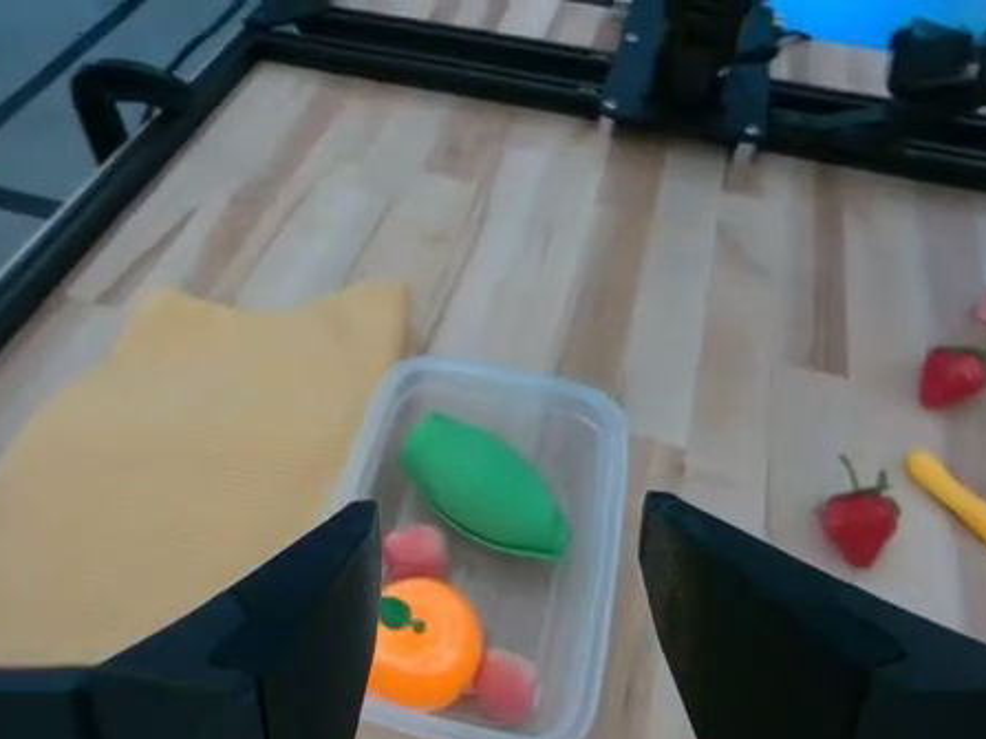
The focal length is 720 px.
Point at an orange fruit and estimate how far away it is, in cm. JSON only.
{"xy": [426, 658], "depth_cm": 27.9}
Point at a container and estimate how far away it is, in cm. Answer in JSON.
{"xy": [545, 603], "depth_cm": 34.0}
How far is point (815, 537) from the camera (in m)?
0.363
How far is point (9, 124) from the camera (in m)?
2.049
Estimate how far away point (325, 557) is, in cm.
8.4
